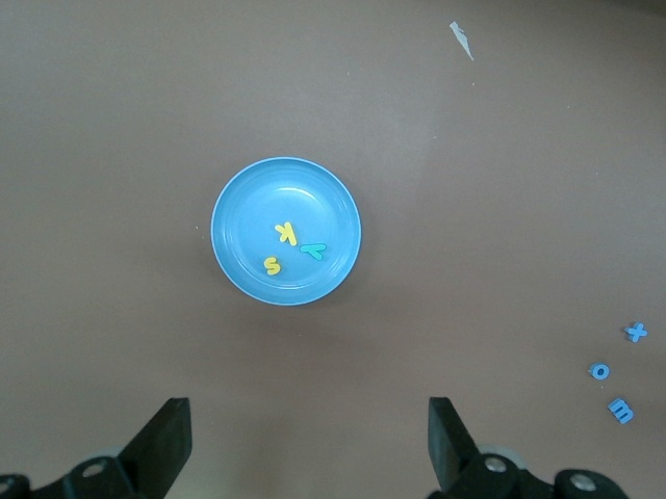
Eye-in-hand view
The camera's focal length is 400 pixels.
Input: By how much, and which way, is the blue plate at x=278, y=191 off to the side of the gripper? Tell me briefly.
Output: Best guess: 6.9 cm left.
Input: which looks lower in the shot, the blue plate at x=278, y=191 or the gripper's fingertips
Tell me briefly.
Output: The gripper's fingertips are lower in the shot.
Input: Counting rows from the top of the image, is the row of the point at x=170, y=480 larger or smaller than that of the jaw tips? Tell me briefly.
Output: The row number is larger for the point at x=170, y=480.
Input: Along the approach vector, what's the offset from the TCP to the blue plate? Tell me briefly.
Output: Around 39.2 cm to go.
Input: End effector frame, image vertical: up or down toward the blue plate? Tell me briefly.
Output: Needs to go up.
